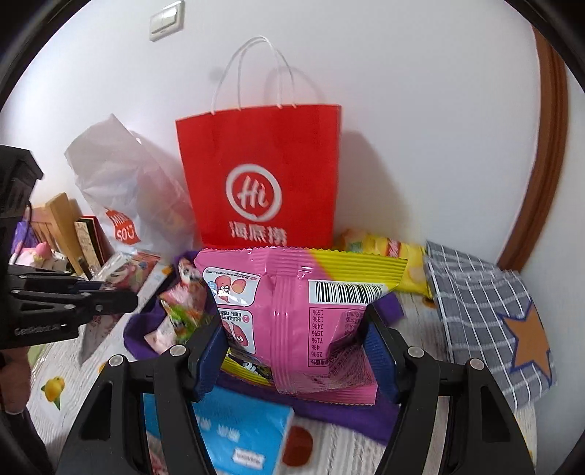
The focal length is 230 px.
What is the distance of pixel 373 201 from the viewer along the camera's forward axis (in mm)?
393

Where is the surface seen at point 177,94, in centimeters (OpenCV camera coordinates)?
(-22.8, -29.8, 31.4)

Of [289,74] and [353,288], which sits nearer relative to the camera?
[353,288]

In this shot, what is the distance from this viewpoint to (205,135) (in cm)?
25.7

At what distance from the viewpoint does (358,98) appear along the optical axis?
29.2cm

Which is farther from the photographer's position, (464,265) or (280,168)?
(464,265)

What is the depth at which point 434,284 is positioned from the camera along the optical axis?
0.295m

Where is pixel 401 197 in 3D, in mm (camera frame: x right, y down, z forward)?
(193, -95, 377)

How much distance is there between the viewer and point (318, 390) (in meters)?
0.096

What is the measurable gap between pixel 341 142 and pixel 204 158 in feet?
0.723

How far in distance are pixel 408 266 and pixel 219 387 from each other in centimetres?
33.2

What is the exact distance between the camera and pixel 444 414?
17.6cm

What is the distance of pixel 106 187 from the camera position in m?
0.265

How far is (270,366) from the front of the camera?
9.4 centimetres

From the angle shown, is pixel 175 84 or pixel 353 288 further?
pixel 175 84

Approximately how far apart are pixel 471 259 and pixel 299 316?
0.474 metres

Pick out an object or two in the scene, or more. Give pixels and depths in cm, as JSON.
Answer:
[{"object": "puffy pink-and-yellow snack bag", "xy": [293, 311], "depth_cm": 8.8}, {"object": "blue tissue pack", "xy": [243, 435], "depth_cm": 14.1}]

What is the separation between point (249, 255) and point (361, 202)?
13.26 inches
